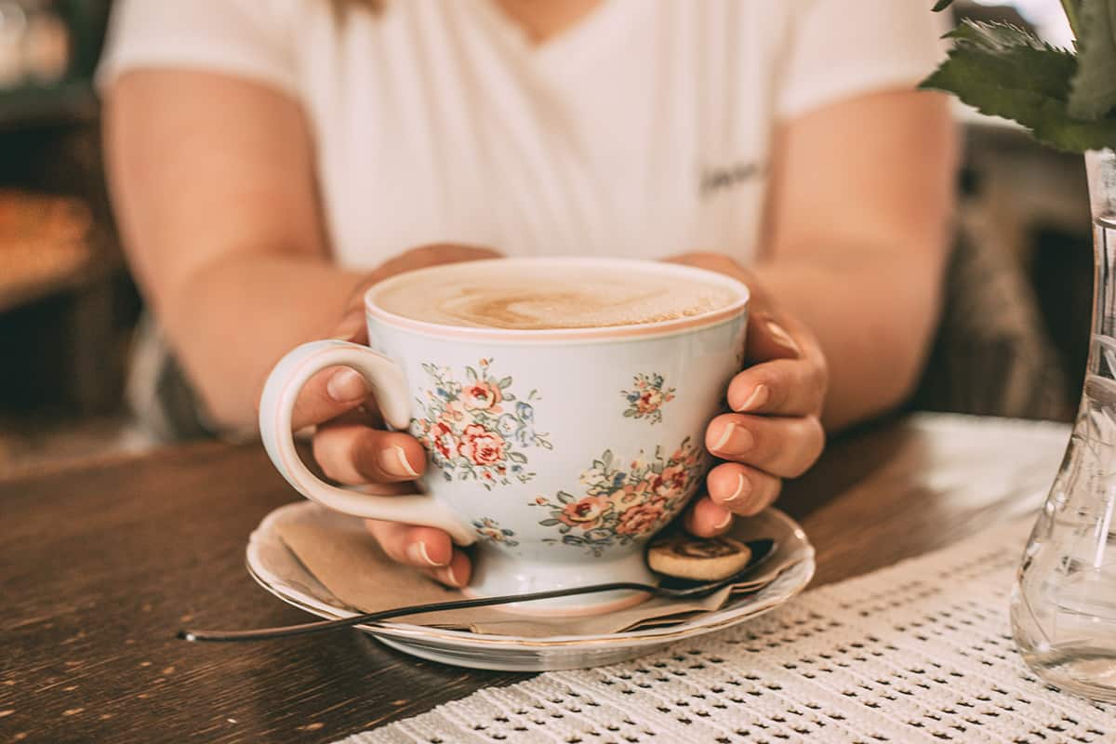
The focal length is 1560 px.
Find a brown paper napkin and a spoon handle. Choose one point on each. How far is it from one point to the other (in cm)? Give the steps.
Brown paper napkin: at (404, 585), depth ≈ 46.2 cm
Spoon handle: at (398, 611), depth ≈ 42.0 cm
Difference across the image ≈ 0.3 cm
Depth difference = 46.2 - 42.0 = 4.2 cm
Straight-line distance = √(difference across the image² + depth difference²) = √(0.3² + 4.2²) = 4.2 cm
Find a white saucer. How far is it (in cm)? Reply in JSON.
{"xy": [524, 649], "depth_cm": 40.8}
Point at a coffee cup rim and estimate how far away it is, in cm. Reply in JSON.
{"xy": [568, 334], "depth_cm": 41.2}
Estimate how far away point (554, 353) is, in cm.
41.3
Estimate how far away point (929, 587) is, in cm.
48.9
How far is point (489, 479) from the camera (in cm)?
43.4
